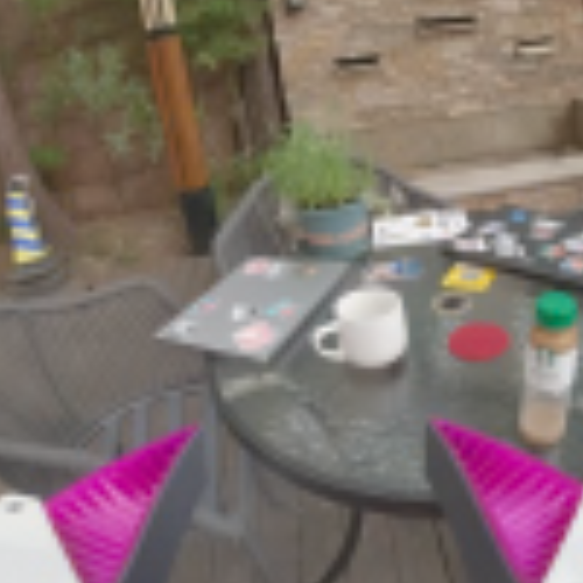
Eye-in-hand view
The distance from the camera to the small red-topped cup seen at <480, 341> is 68.1 cm.
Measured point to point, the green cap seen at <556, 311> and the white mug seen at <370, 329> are 26.4 cm apart.
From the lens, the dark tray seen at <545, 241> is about 84.9 cm away.
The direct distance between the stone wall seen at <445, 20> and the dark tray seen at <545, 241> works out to 307.9 cm.
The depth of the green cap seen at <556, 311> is 42.6 cm.
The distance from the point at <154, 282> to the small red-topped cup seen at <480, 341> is 76.2 cm.
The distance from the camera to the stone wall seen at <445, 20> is 320.9 cm.
